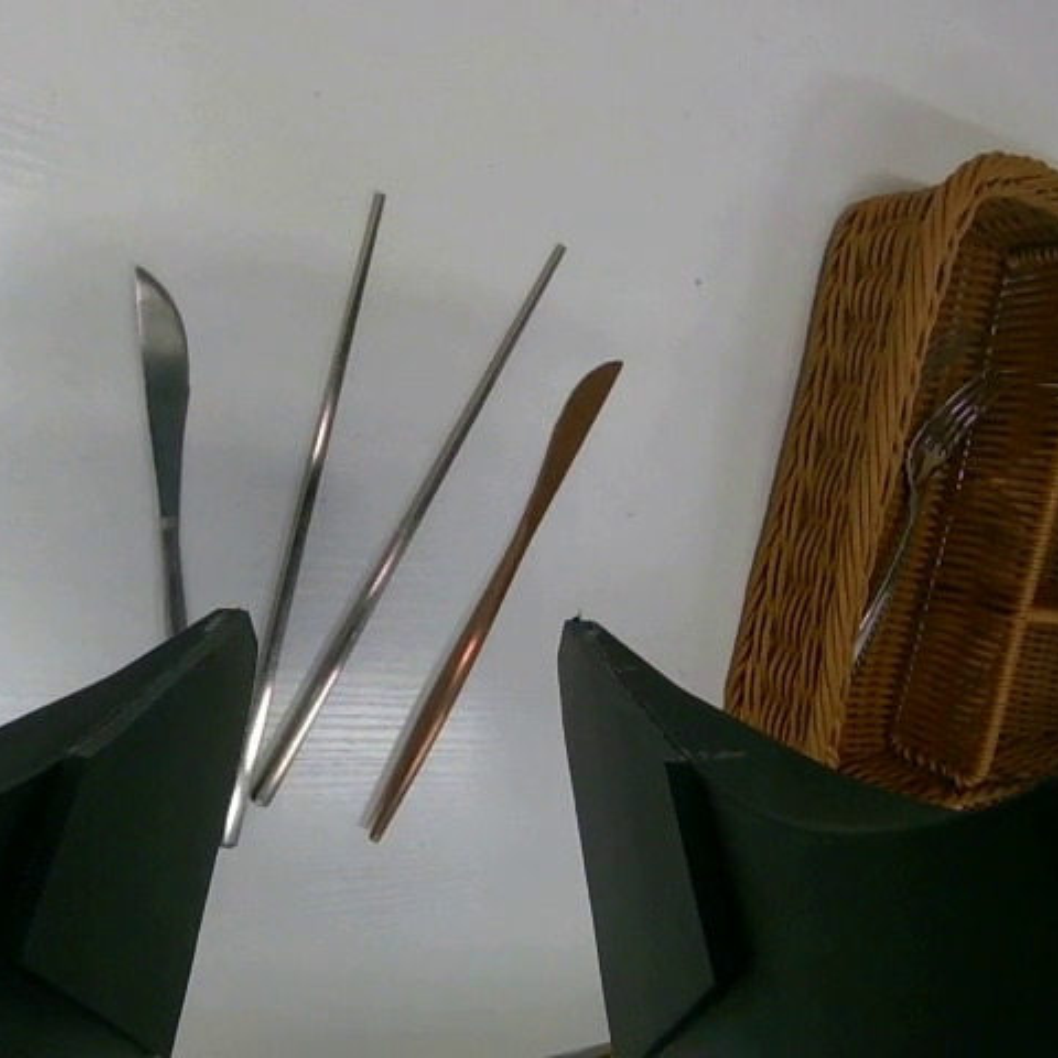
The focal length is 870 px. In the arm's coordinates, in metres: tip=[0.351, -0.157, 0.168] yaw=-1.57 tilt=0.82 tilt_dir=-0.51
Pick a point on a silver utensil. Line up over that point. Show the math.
Silver utensil: at (338, 649)
Spot straight below the gripper: (199, 508)
Gap right in the image ≈ 0.048 m
Gap up in the image ≈ -0.055 m
Image right, in the arm's axes = (cos(yaw), sin(yaw)) = (cos(-1.57), sin(-1.57)) = (0.001, -1.000)
Image up, in the arm's axes = (-sin(yaw), cos(yaw)) = (1.000, 0.001)
Move = gap right · image right + gap up · image up = 0.048 · (0.001, -1.000) + (-0.055) · (1.000, 0.001) = (-0.055, -0.048) m
Target = tip + move = (0.351, -0.157) + (-0.055, -0.048) = (0.296, -0.205) m
Distance to move = √((-0.055)² + (-0.048)²) = 0.073 m
Lined up before the move (within 0.02 m)? 0.073 ≥ 0.02, so no
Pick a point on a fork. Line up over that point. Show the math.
Fork: at (935, 441)
Spot straight below the gripper: (199, 508)
Gap right in the image ≈ 0.353 m
Gap up in the image ≈ 0.012 m
Image right, in the arm's axes = (cos(yaw), sin(yaw)) = (cos(-1.57), sin(-1.57)) = (0.001, -1.000)
Image up, in the arm's axes = (-sin(yaw), cos(yaw)) = (1.000, 0.001)
Move = gap right · image right + gap up · image up = 0.353 · (0.001, -1.000) + 0.012 · (1.000, 0.001) = (0.012, -0.353) m
Target = tip + move = (0.351, -0.157) + (0.012, -0.353) = (0.363, -0.510) m
Distance to move = √(0.012² + (-0.353)²) = 0.353 m
Lined up before the move (within 0.02 m)? 0.353 ≥ 0.02, so no
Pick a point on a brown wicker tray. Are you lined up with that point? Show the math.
Brown wicker tray: at (995, 682)
Spot straight below the gripper: (199, 508)
Gap right in the image ≈ 0.358 m
Gap up in the image ≈ -0.100 m
Image right, in the arm's axes = (cos(yaw), sin(yaw)) = (cos(-1.57), sin(-1.57)) = (0.001, -1.000)
Image up, in the arm's axes = (-sin(yaw), cos(yaw)) = (1.000, 0.001)
Move = gap right · image right + gap up · image up = 0.358 · (0.001, -1.000) + (-0.100) · (1.000, 0.001) = (-0.100, -0.358) m
Target = tip + move = (0.351, -0.157) + (-0.100, -0.358) = (0.251, -0.515) m
Distance to move = √((-0.100)² + (-0.358)²) = 0.372 m
Lined up (within 0.02 m)? 0.372 ≥ 0.02, so no
